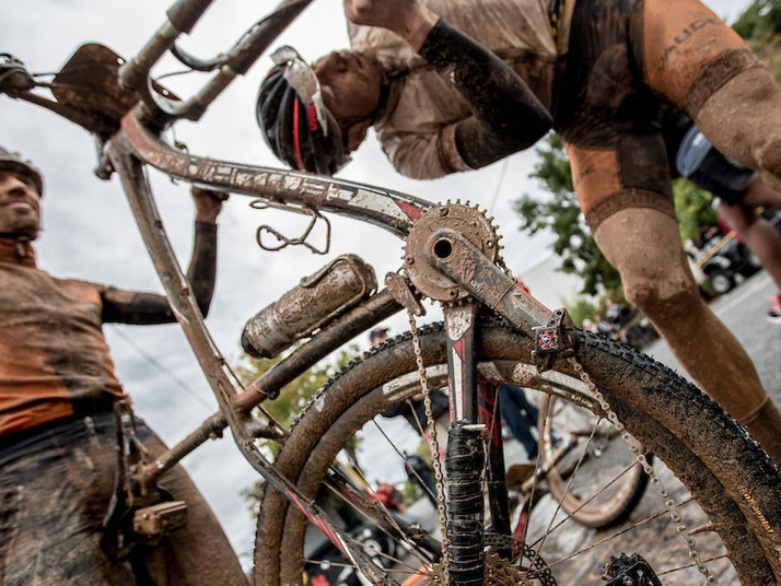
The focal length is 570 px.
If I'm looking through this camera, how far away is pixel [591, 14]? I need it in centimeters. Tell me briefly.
The distance from the camera to pixel [591, 14] is 90.2 cm.
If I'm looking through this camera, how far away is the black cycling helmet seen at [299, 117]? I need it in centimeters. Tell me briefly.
The distance from the camera to the black cycling helmet seen at [299, 117] is 87.9 cm.
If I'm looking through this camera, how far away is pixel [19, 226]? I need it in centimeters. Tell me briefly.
The distance from the camera to pixel [19, 226] is 120.2 cm.
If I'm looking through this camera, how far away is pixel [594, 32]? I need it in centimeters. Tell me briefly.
The distance from the camera to pixel [594, 32] is 90.3 cm.
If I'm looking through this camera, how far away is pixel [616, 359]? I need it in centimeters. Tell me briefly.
The distance from the camera to pixel [616, 359] is 59.6 cm.
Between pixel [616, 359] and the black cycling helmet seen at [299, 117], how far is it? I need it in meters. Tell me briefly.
Going straight from the black cycling helmet seen at [299, 117] to pixel [616, 359] covers 0.603 m.
